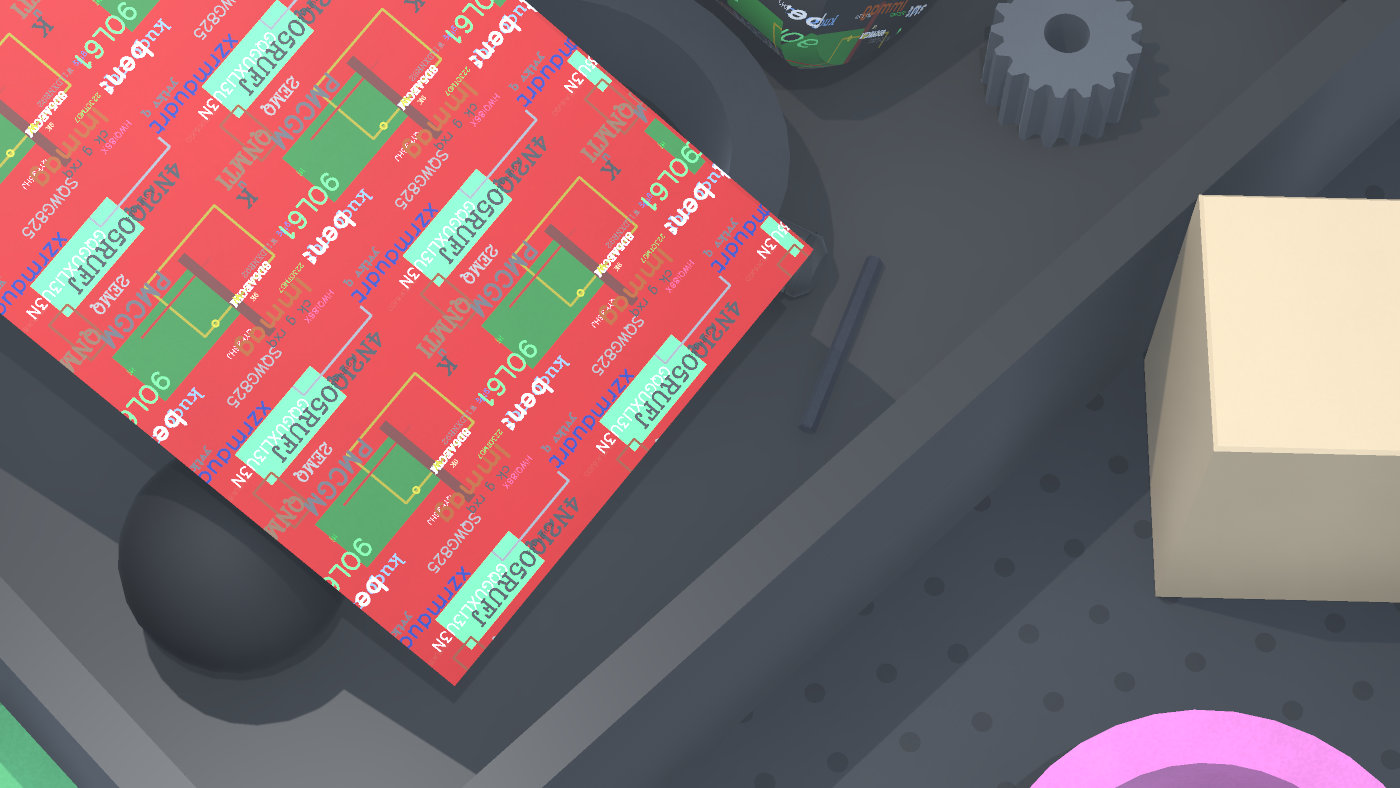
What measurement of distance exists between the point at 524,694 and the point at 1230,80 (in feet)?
0.794

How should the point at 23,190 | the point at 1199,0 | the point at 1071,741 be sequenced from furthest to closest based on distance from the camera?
the point at 1199,0 → the point at 1071,741 → the point at 23,190

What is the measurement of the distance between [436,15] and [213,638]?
0.144 metres

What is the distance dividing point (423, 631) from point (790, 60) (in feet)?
0.583

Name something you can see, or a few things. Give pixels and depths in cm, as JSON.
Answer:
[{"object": "gear", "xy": [1061, 66], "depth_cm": 73.8}]

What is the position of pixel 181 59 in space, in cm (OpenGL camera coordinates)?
(-11.0, 7.1, -63.4)

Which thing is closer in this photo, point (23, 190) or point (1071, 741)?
point (23, 190)

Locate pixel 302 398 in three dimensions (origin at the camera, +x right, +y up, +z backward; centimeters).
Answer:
(-8.5, -0.1, -63.8)

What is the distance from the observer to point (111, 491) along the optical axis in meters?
0.712

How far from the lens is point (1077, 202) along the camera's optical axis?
74.9 centimetres

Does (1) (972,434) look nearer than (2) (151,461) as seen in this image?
Yes

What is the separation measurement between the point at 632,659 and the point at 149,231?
13.6 centimetres

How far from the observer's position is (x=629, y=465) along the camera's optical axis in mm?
649

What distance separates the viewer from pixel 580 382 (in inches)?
25.50

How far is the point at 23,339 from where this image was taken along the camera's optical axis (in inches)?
28.69

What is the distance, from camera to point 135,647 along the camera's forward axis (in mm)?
695

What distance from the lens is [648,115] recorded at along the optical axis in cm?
65.1

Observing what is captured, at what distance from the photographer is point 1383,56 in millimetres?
704
